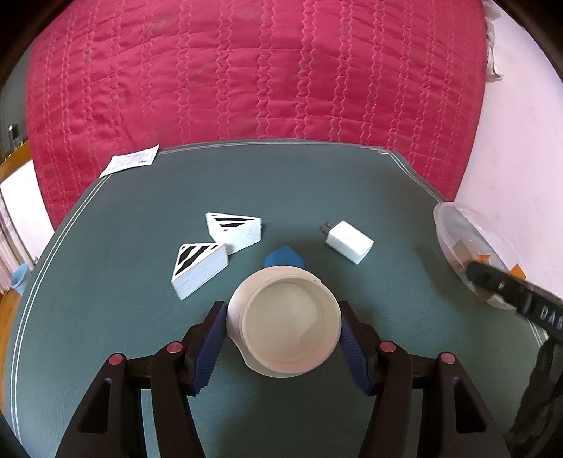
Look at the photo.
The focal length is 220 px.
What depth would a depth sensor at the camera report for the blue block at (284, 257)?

The z-distance from the camera to the blue block at (284, 257) is 0.198 m.

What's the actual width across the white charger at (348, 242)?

The white charger at (348, 242) is approximately 0.033 m in width.

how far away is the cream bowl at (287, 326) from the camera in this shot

The z-distance from the camera to the cream bowl at (287, 326) is 0.105 m.

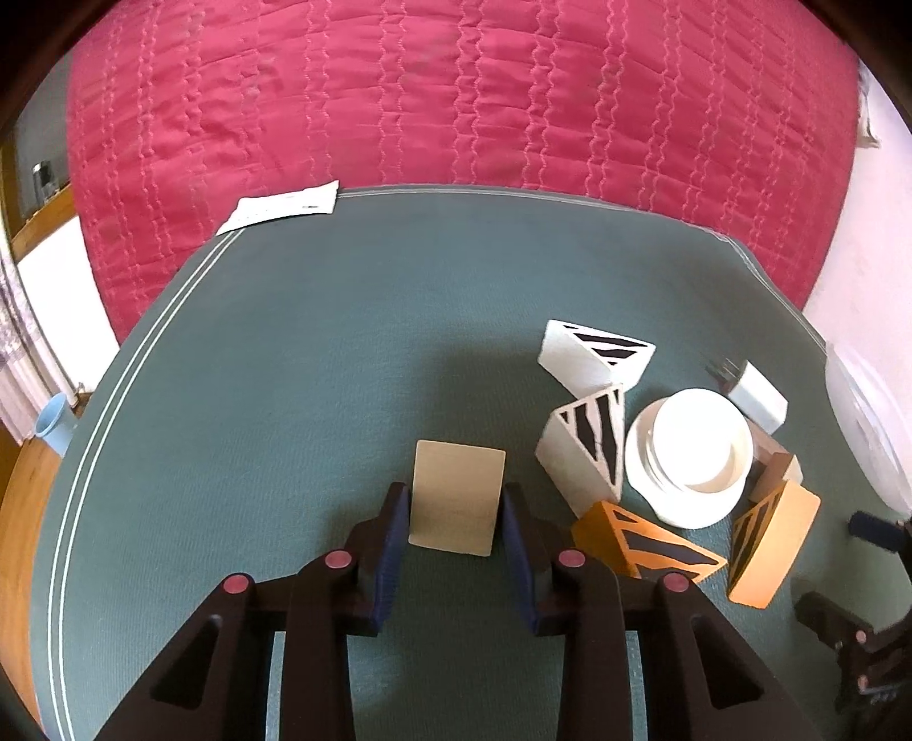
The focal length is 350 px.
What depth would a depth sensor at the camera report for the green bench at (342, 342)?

The z-distance from the camera to the green bench at (342, 342) is 0.193 m.

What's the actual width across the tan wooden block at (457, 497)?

The tan wooden block at (457, 497) is approximately 0.030 m in width.

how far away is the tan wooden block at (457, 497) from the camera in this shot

The z-distance from the camera to the tan wooden block at (457, 497) is 0.114 m.

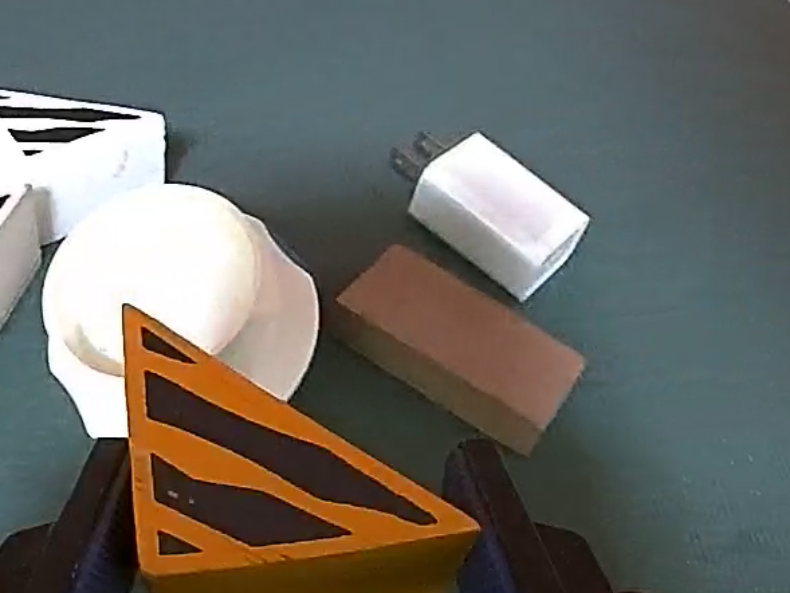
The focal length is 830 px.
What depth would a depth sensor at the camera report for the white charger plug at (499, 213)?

The z-distance from the camera to the white charger plug at (499, 213) is 0.220 m.

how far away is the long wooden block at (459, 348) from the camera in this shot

The z-distance from the camera to the long wooden block at (459, 348) is 0.195 m.

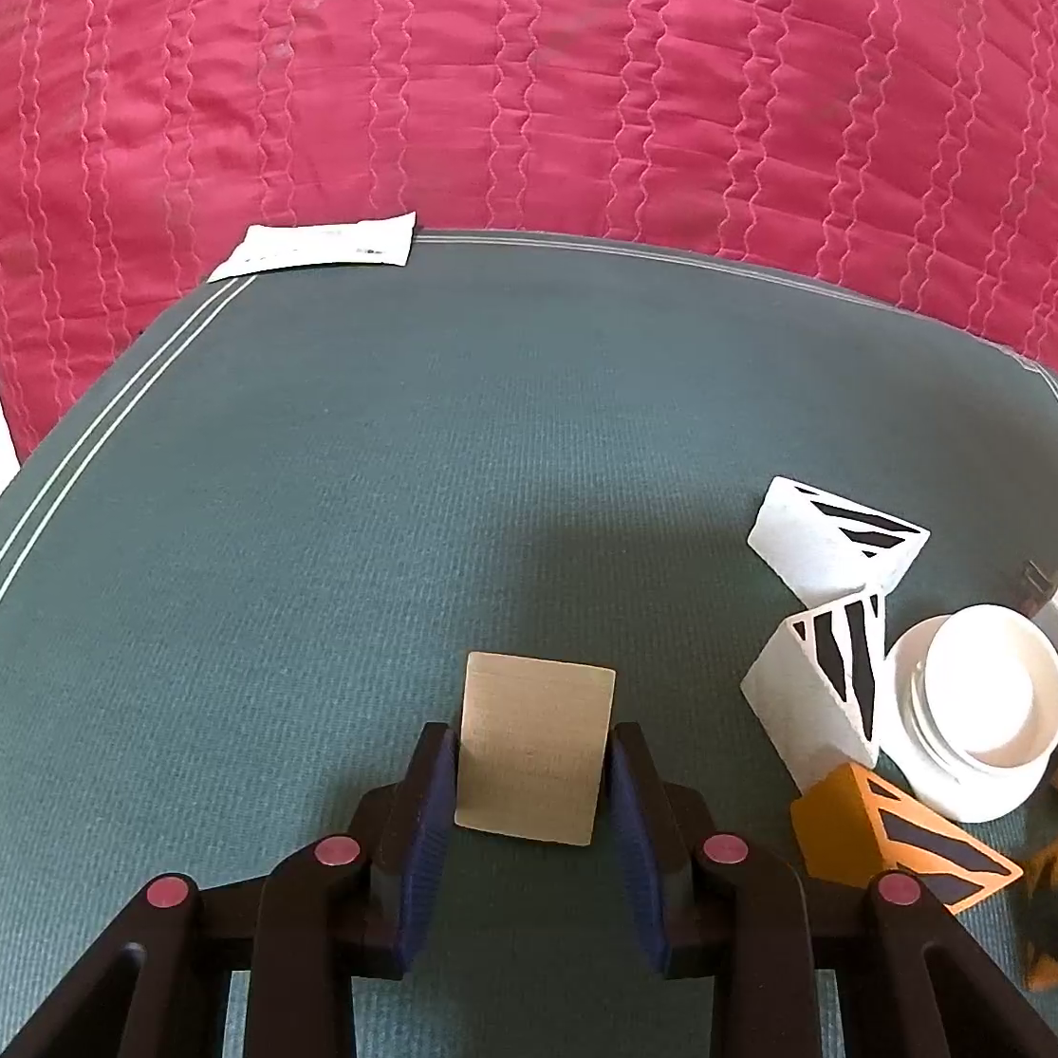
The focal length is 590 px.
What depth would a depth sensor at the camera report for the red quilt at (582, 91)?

The z-distance from the camera to the red quilt at (582, 91) is 0.341 m.

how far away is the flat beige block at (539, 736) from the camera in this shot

The z-distance from the camera to the flat beige block at (539, 736) is 0.114 m.

